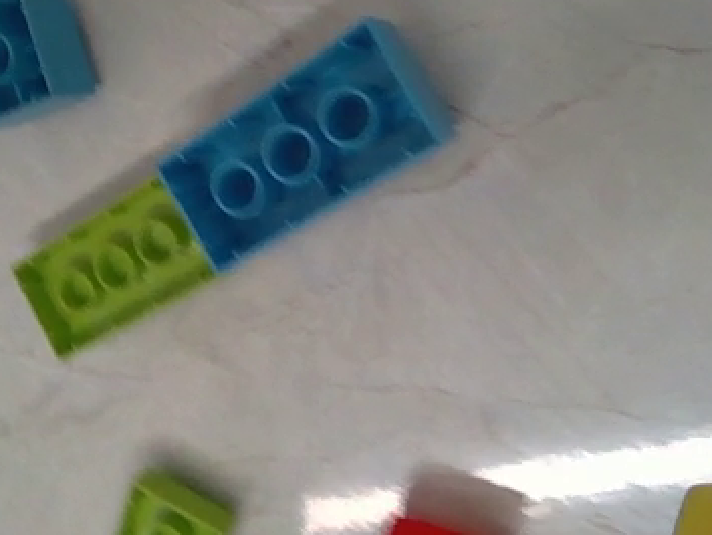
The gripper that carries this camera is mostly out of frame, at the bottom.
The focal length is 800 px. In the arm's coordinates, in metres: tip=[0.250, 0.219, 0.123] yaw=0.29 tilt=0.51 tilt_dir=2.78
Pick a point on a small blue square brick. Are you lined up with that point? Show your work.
Small blue square brick: pixel (15, 47)
Where the gripper would land: (459, 305)
Gap right in the picture ≈ -0.110 m
Gap up in the picture ≈ 0.065 m
Picture right, in the arm's axes = (cos(yaw), sin(yaw)) = (cos(0.29), sin(0.29)) = (0.958, 0.286)
Picture up, in the arm's axes = (-sin(yaw), cos(yaw)) = (-0.286, 0.958)
Move = gap right * picture right + gap up * picture up = -0.110 * (0.958, 0.286) + 0.065 * (-0.286, 0.958) = (-0.124, 0.031) m
New position = tip + move = (0.250, 0.219) + (-0.124, 0.031) = (0.126, 0.250) m
Distance to move = sqrt((-0.124)^2 + 0.031^2) = 0.128 m
Lined up (within 0.02 m)? 0.128 >= 0.02, so no
